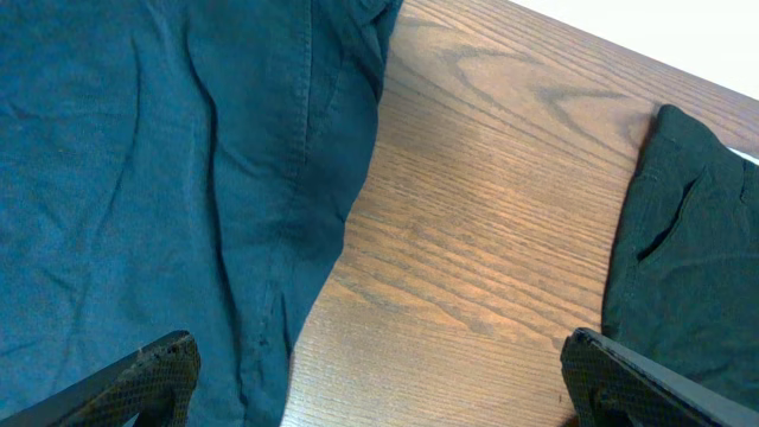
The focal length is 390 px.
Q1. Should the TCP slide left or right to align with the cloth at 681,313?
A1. Right.

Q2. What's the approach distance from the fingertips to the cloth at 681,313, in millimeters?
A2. Approx. 223 millimeters.

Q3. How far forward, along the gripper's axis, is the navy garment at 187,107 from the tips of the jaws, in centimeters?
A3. Approx. 18.3 centimeters.

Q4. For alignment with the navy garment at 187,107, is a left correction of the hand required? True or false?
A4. True.

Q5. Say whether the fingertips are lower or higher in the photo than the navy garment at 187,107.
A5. Lower.

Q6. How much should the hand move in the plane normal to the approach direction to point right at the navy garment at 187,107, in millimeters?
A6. Left by 126 millimeters and up by 25 millimeters.

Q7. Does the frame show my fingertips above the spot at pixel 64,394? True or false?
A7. True.

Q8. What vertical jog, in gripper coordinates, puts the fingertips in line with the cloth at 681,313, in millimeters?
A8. Down by 180 millimeters.

